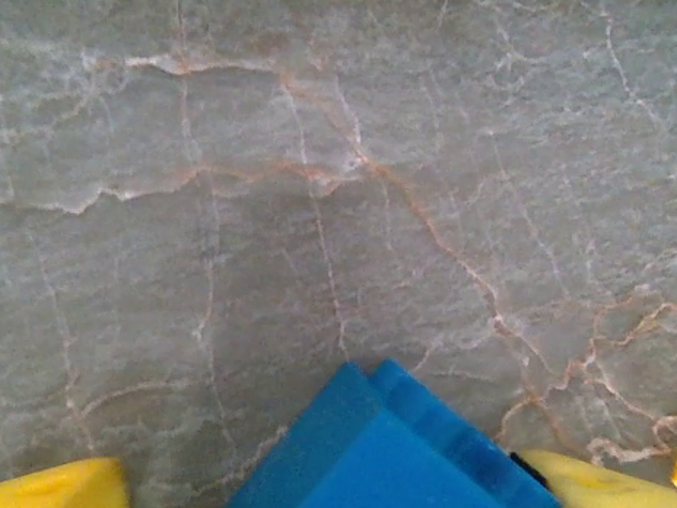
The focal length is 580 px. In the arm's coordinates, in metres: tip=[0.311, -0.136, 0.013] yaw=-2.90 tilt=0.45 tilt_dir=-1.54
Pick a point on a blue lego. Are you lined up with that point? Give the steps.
Blue lego: at (385, 501)
Spot straight below the gripper: (312, 482)
Error right in the picture: about 0.007 m
Error up in the picture: about 0.007 m (as if seen from straight overhead; perspective puts the point's pixel below the landing spot)
Picture right, in the arm's axes = (cos(yaw), sin(yaw)) = (cos(-2.90), sin(-2.90)) = (-0.971, -0.239)
Picture up, in the arm's axes = (-sin(yaw), cos(yaw)) = (0.239, -0.971)
Move = error right * picture right + error up * picture up = 0.007 * (-0.971, -0.239) + 0.007 * (0.239, -0.971) = (-0.005, -0.008) m
Target = tip + move = (0.311, -0.136) + (-0.005, -0.008) = (0.306, -0.144) m
Length of the move = sqrt((-0.005)^2 + (-0.008)^2) = 0.009 m
Lined up (within 0.02 m)? 0.009 < 0.02, so yes
